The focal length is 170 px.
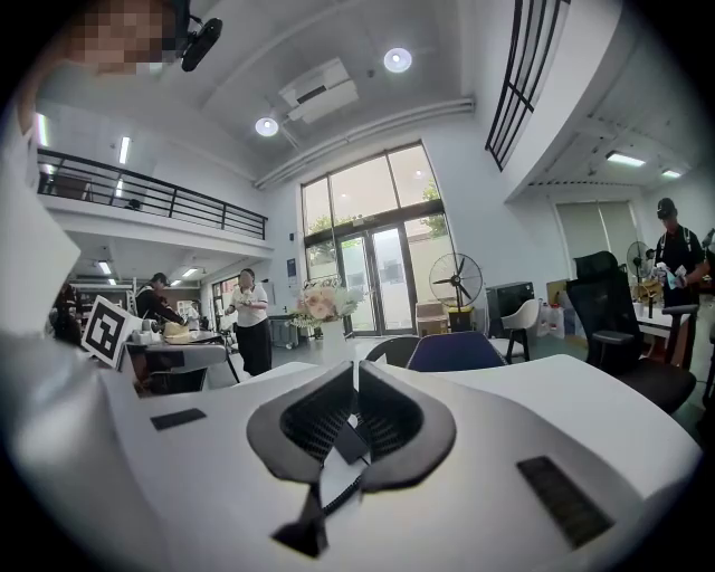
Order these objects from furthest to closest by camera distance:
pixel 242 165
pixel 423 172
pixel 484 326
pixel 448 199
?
pixel 242 165 → pixel 423 172 → pixel 448 199 → pixel 484 326

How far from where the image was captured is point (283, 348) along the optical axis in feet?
12.214

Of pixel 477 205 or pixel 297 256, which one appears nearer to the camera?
pixel 477 205

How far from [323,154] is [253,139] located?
7.776 feet

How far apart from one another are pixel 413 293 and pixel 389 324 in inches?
34.46

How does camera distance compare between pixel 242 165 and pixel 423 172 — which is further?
pixel 242 165

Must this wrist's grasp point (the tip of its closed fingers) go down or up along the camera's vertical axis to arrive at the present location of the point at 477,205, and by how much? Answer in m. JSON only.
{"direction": "up", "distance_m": 1.504}

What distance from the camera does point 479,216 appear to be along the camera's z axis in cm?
267.4

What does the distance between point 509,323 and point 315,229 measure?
175.91 inches

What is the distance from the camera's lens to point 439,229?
3.262m

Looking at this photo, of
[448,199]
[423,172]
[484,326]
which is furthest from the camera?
[423,172]

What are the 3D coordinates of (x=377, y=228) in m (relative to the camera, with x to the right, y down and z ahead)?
(0.443, -1.203, 3.777)

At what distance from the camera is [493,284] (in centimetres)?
258.1

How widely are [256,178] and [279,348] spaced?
514.7 cm

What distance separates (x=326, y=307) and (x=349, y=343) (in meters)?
3.324

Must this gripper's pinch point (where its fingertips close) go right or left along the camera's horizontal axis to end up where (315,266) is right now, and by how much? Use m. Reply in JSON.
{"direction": "left", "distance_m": 1.105}

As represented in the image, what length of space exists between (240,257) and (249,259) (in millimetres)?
491

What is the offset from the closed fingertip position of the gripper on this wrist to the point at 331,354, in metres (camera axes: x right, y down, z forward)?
(-0.075, 0.177, 0.389)

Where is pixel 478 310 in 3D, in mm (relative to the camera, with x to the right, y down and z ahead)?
(2132, 518, 2590)

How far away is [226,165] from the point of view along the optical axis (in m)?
3.504

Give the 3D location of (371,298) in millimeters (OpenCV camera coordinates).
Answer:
(308, 409, 3774)

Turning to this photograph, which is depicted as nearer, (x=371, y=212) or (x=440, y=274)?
(x=440, y=274)

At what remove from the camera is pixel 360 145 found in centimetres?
364.7

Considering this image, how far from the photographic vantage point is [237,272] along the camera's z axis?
17.031ft

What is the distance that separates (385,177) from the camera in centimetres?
373.6

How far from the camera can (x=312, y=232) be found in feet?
14.672

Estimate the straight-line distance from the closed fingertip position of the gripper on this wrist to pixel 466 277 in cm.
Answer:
259.9
